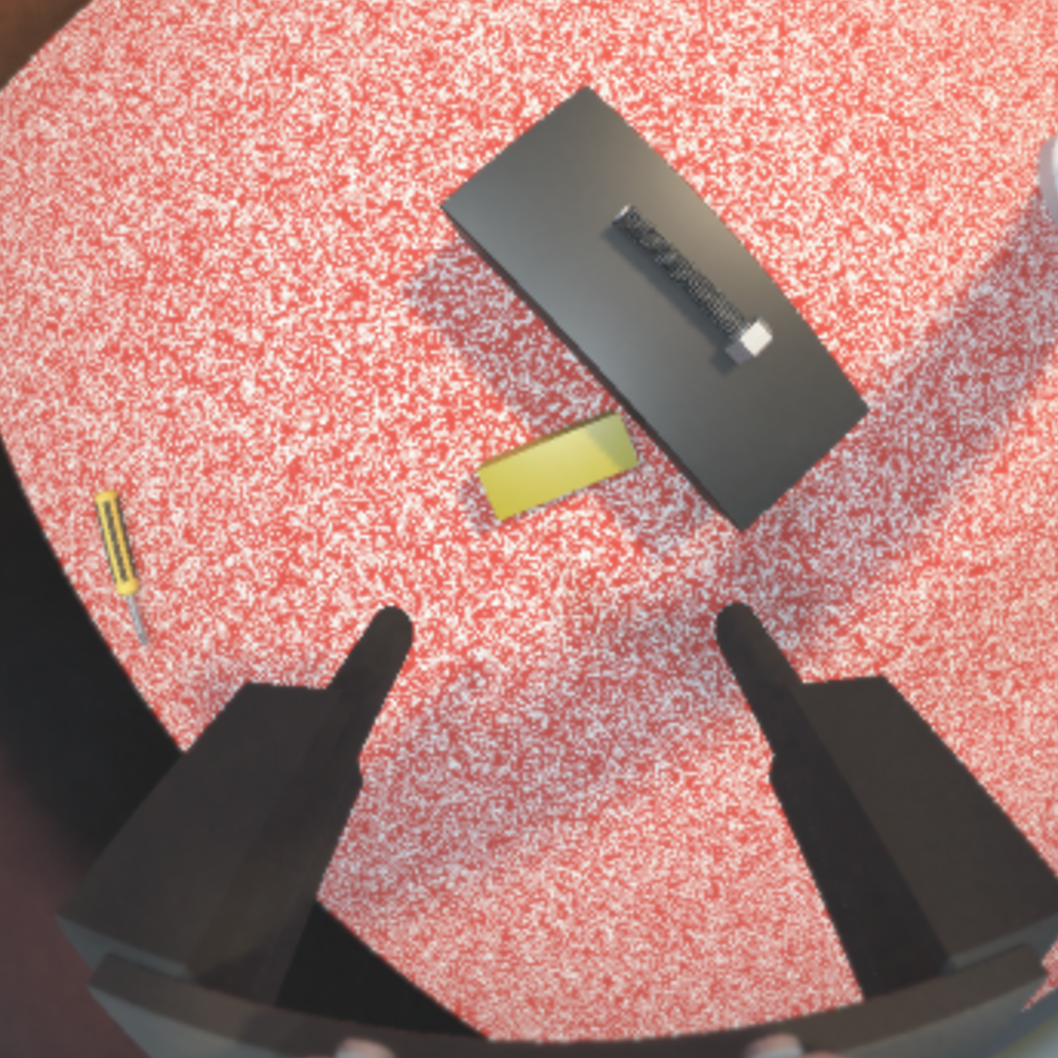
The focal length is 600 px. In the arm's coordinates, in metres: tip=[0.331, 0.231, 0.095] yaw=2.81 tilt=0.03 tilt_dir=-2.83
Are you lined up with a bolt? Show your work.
Bolt: pixel (736, 327)
Where the gripper would land: (553, 487)
Offset right in the picture ≈ 0.074 m
Offset up in the picture ≈ 0.082 m
Picture right, in the arm's axes = (cos(yaw), sin(yaw)) = (cos(2.81), sin(2.81)) = (-0.946, 0.326)
Picture up, in the arm's axes = (-sin(yaw), cos(yaw)) = (-0.326, -0.946)
Move = offset right × picture right + offset up × picture up = 0.074 × (-0.946, 0.326) + 0.082 × (-0.326, -0.946) = (-0.097, -0.053) m
New position = tip + move = (0.331, 0.231) + (-0.097, -0.053) = (0.234, 0.178) m
Length of the move = √((-0.097)² + (-0.053)²) = 0.111 m
Lined up (within 0.02 m)? 0.111 ≥ 0.02, so no
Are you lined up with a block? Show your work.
Block: pixel (558, 462)
Where the gripper would land: (553, 487)
Offset right in the picture ≈ 0.002 m
Offset up in the picture ≈ 0.019 m
Picture right, in the arm's axes = (cos(yaw), sin(yaw)) = (cos(2.81), sin(2.81)) = (-0.946, 0.326)
Picture up, in the arm's axes = (-sin(yaw), cos(yaw)) = (-0.326, -0.946)
Move = offset right × picture right + offset up × picture up = 0.002 × (-0.946, 0.326) + 0.019 × (-0.326, -0.946) = (-0.008, -0.017) m
New position = tip + move = (0.331, 0.231) + (-0.008, -0.017) = (0.323, 0.214) m
Length of the move = √((-0.008)² + (-0.017)²) = 0.019 m
Lined up (within 0.02 m)? 0.019 < 0.02, so yes
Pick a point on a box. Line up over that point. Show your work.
Box: pixel (653, 315)
Where the gripper would land: (553, 487)
Offset right in the picture ≈ 0.042 m
Offset up in the picture ≈ 0.086 m
Picture right, in the arm's axes = (cos(yaw), sin(yaw)) = (cos(2.81), sin(2.81)) = (-0.946, 0.326)
Picture up, in the arm's axes = (-sin(yaw), cos(yaw)) = (-0.326, -0.946)
Move = offset right × picture right + offset up × picture up = 0.042 × (-0.946, 0.326) + 0.086 × (-0.326, -0.946) = (-0.068, -0.068) m
New position = tip + move = (0.331, 0.231) + (-0.068, -0.068) = (0.263, 0.163) m
Length of the move = √((-0.068)² + (-0.068)²) = 0.096 m
Already lined up (within 0.02 m)? 0.096 ≥ 0.02, so no
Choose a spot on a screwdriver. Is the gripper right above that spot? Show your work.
Screwdriver: pixel (118, 555)
Where the gripper would land: (553, 487)
Offset right in the picture ≈ -0.276 m
Offset up in the picture ≈ -0.033 m
Picture right, in the arm's axes = (cos(yaw), sin(yaw)) = (cos(2.81), sin(2.81)) = (-0.946, 0.326)
Picture up, in the arm's axes = (-sin(yaw), cos(yaw)) = (-0.326, -0.946)
Move = offset right × picture right + offset up × picture up = -0.276 × (-0.946, 0.326) + (-0.033) × (-0.326, -0.946) = (0.272, -0.059) m
New position = tip + move = (0.331, 0.231) + (0.272, -0.059) = (0.603, 0.172) m
Length of the move = √(0.272² + (-0.059)²) = 0.278 m
Lined up (within 0.02 m)? 0.278 ≥ 0.02, so no
